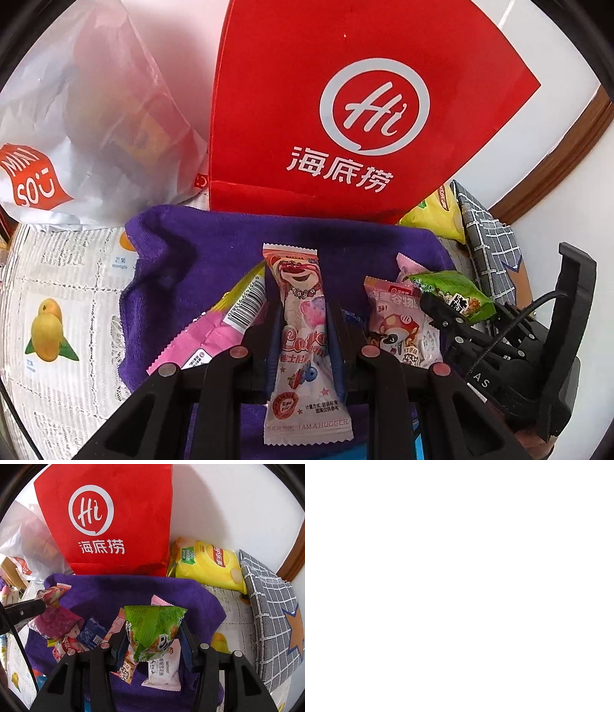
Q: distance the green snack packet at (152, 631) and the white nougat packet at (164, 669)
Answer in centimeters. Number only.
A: 8.2
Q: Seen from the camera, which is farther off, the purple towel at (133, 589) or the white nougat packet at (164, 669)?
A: purple towel
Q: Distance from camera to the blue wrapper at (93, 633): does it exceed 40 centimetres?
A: no
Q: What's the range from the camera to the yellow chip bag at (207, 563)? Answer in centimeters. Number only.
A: 20.8
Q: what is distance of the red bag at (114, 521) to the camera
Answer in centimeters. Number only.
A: 12.8
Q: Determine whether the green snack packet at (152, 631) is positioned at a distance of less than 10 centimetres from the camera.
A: yes
